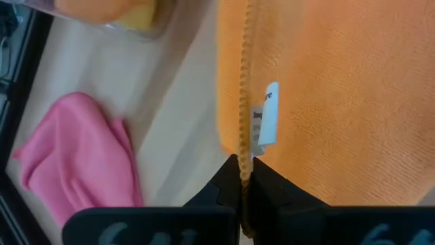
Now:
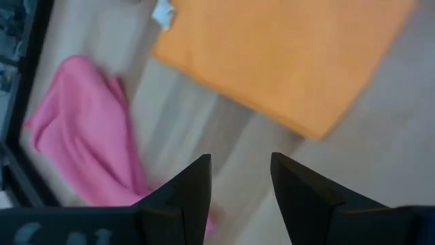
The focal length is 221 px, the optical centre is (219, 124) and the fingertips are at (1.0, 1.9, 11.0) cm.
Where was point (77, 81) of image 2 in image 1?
[75, 121]
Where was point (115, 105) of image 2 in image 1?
[119, 150]
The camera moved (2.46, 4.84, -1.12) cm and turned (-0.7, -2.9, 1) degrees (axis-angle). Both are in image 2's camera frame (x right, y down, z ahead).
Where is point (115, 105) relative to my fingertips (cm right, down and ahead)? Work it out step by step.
Same point in image 1: (119, 150)
Lens distortion: small
Corrected for the turn = (119, 150) rotated by (0.7, 2.9, -1) degrees = (133, 148)
Disparity in y = 148 − 105 = 43 px
Pixels from centre = 148 − 124 = 24 px
Depth = (focal length × move down − pixels from centre × move ahead) / disparity = (221 × 4.84 − 24 × (-1.12)) / 43 = (1069.64 − (-26.88)) / 43 = 1096.52 / 43 = 25.5 cm
Right of the camera = (x − centre x) × depth / focal length = (115 − 219) × 25.5 / 221 = -12.0 cm
Down from the camera = (y − centre y) × depth / focal length = (105 − 124) × 25.5 / 221 = -2.2 cm
Offset = (right, down, depth) − fingertips = (-12.0, -2.2, 25.5) − (1.0, 1.9, 11.0) = (-13.0, -4.1, 14.5) cm
If I closed now, would that point be between the fingertips? no
